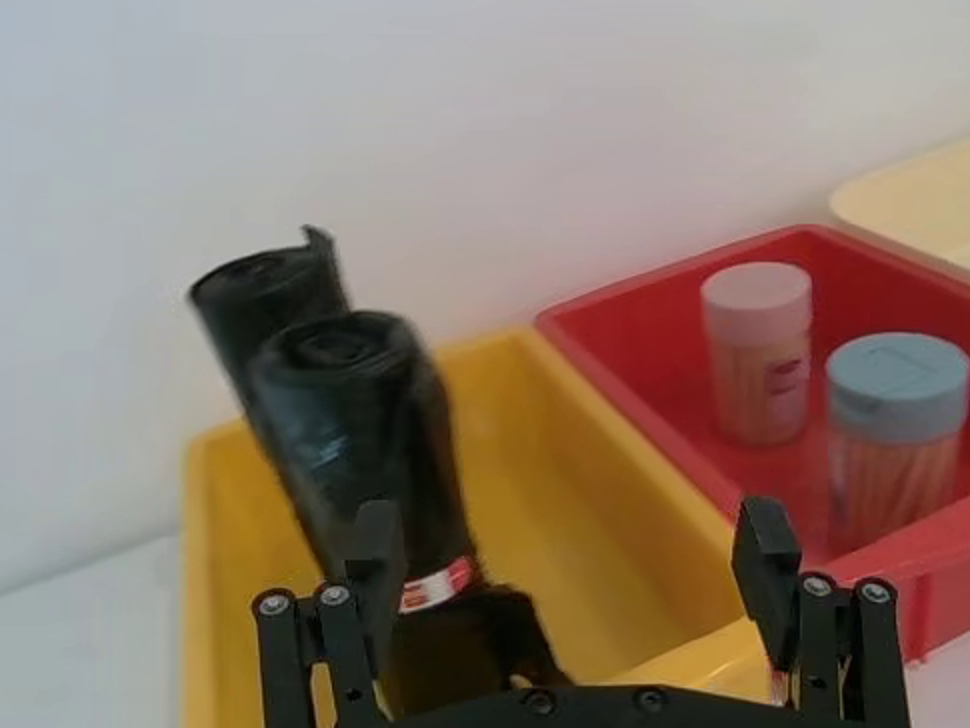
Looking at the pink-lidded jar located at [757, 307], how wide is it, in m?
0.050m
From end to end, how long is the pink-lidded jar located at [757, 307], in m?
0.094m
For this photo, is the pink-lidded jar located at [757, 307] or the grey lid located at [899, 387] closer to the camera?
the grey lid
How far off is the pink-lidded jar located at [757, 307] from the yellow bin located at [585, 519], in m?
0.133m
At what distance from the camera does the yellow bin located at [585, 519] appear, in m?
0.397m
